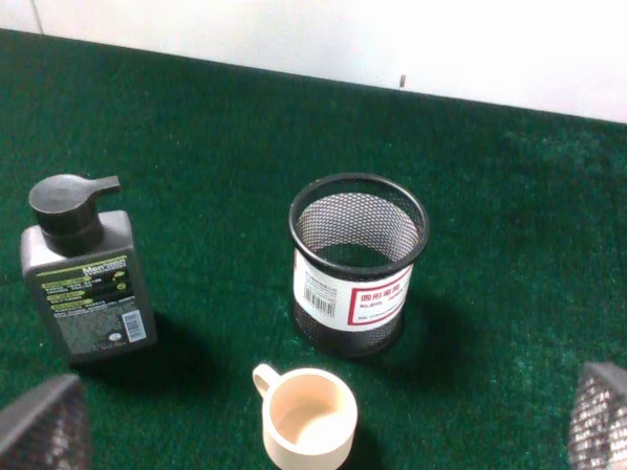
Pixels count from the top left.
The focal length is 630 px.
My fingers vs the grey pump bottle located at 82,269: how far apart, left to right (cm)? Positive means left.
13.5
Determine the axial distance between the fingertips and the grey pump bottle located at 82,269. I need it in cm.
24.1
